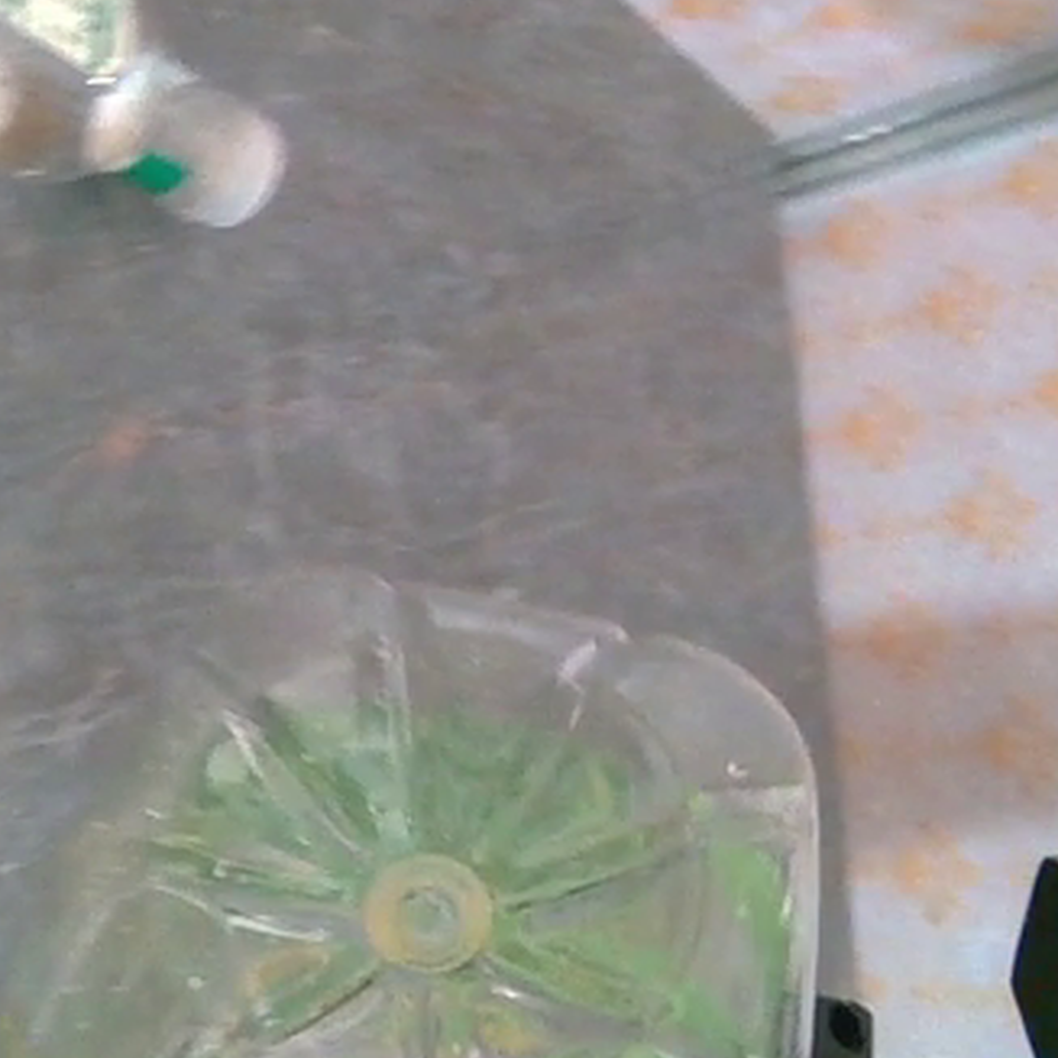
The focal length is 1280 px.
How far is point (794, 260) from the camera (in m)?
0.921
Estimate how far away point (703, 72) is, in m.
0.815
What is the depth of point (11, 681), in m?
0.353
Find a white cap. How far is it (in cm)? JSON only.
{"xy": [211, 163], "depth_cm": 38.9}
